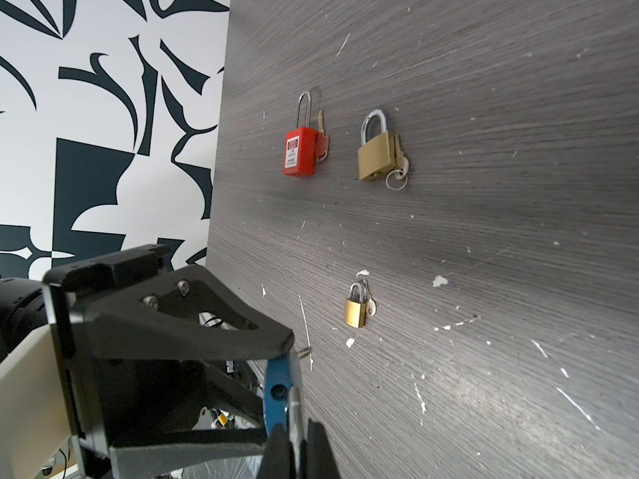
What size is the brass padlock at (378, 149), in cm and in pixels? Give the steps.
Real span: about 5.5 cm
Edge pixels: (378, 109), (378, 176)
Span in pixels = 176 - 109 = 67 px
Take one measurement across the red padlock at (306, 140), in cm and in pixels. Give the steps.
Real span: about 9.9 cm
Edge pixels: (304, 176), (309, 91)
Span in pixels = sqrt((309 - 304)^2 + (176 - 91)^2) = 85 px
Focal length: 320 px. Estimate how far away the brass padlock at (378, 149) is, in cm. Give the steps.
Depth = focal length * real span / span in pixels = 320 * 5.5 / 67 = 26.3 cm
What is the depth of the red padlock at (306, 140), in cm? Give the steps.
Depth = focal length * real span / span in pixels = 320 * 9.9 / 85 = 37.3 cm
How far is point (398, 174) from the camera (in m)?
0.25
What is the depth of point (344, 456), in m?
0.29
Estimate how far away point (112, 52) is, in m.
0.64
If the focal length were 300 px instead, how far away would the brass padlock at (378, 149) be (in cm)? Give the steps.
Depth = focal length * real span / span in pixels = 300 * 5.5 / 67 = 24.6 cm
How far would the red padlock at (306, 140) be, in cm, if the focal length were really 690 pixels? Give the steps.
Depth = focal length * real span / span in pixels = 690 * 9.9 / 85 = 80.4 cm
